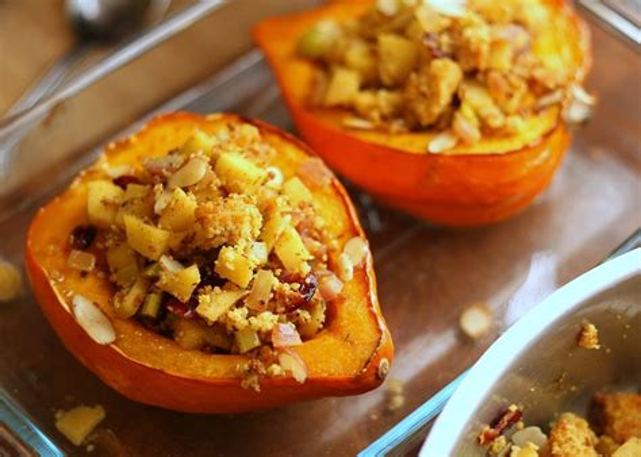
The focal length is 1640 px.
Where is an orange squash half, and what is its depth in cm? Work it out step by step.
Pixel: (196, 369)
Endpoints: (29, 242), (391, 358)
Apparent size = √((391 - 29)² + (358 - 242)²) = 380 px
Real size ≈ 12.7 cm
Depth = focal length × real size / apparent size = 1640 × 12.7 / 380 = 54.8 cm
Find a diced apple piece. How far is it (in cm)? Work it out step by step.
Pixel: (240, 173)
Endpoints: (217, 162), (261, 183)
Apparent size = √((261 - 217)² + (183 - 162)²) = 49 px
Real size ≈ 1.6 cm
Depth = focal length × real size / apparent size = 1640 × 1.6 / 49 = 53.6 cm
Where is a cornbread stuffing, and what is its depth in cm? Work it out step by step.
Pixel: (217, 250)
Endpoints: (87, 196), (338, 296)
Apparent size = √((338 - 87)² + (296 - 196)²) = 270 px
Real size ≈ 9.0 cm
Depth = focal length × real size / apparent size = 1640 × 9.0 / 270 = 54.7 cm
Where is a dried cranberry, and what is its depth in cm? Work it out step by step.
Pixel: (499, 425)
Endpoints: (479, 442), (519, 410)
Apparent size = √((519 - 479)² + (442 - 410)²) = 51 px
Real size ≈ 1.7 cm
Depth = focal length × real size / apparent size = 1640 × 1.7 / 51 = 54.7 cm
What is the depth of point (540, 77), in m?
0.606
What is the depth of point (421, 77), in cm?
59.8
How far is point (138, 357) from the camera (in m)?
0.538
